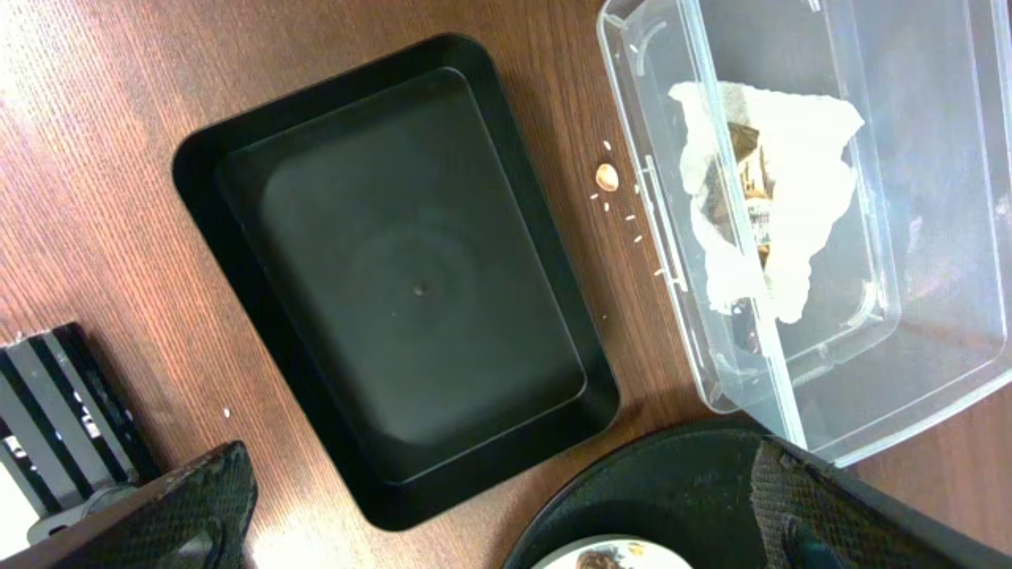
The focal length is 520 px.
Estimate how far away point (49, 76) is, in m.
0.286
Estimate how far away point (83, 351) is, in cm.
30.9
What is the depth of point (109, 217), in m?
0.303
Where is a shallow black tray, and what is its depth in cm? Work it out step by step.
Pixel: (359, 190)
Edge pixels: (318, 84), (480, 491)
Size in the image = √((480 − 318)² + (491 − 84)²) = 438 px
Actual size ≈ 28.3 cm
Depth = focal length × actual size / size in the image = 520 × 28.3 / 438 = 33.6 cm
